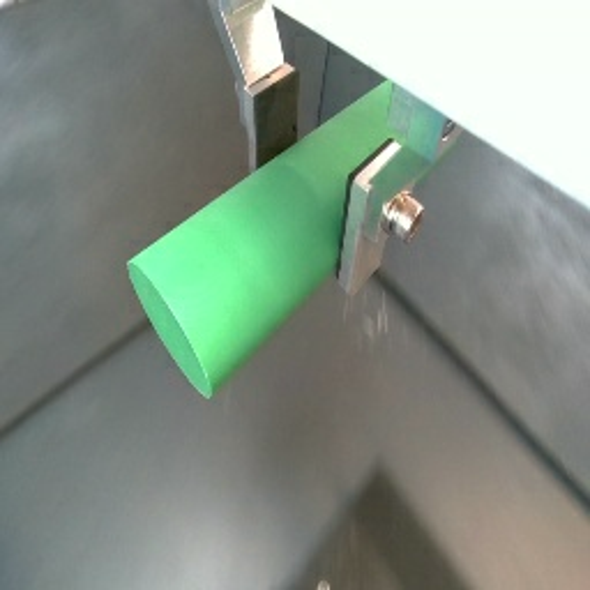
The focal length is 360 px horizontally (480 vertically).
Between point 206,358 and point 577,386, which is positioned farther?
point 577,386

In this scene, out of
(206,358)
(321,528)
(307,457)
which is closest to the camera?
(206,358)

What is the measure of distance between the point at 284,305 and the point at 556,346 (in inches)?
10.82

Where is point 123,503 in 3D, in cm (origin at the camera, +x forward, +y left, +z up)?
(27.3, 12.6, -11.8)

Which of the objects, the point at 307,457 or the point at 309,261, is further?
the point at 307,457

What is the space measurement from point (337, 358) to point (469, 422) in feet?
0.390

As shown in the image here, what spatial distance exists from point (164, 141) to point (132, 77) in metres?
0.046

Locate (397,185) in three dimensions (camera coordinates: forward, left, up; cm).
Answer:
(11.6, -3.5, 2.7)

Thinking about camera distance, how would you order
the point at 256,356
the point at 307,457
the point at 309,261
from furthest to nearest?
the point at 256,356 > the point at 307,457 > the point at 309,261

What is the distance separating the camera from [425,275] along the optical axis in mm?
342

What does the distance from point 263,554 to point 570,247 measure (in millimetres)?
298

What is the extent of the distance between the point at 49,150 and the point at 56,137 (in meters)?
0.010

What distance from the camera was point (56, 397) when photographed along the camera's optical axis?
0.307 metres

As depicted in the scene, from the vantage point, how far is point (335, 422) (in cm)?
30.5

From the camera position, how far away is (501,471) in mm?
290

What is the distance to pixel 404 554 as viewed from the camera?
244 mm

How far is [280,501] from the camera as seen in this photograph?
27.7 cm

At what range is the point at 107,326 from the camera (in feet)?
1.050

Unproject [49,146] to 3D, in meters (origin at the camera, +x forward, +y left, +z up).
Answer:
(0.286, 0.191, 0.091)

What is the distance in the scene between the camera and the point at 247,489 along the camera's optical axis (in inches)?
11.01

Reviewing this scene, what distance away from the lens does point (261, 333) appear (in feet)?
0.384

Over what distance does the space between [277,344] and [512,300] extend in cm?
20.5
